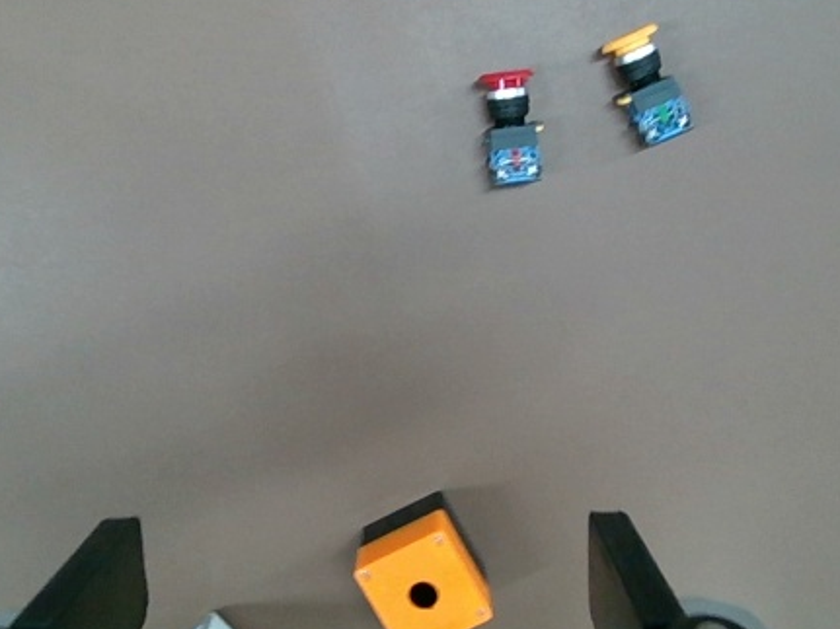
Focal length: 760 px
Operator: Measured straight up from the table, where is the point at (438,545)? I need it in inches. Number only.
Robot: 2.4
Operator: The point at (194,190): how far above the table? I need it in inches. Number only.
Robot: 0.0
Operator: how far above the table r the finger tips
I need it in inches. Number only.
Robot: 15.7
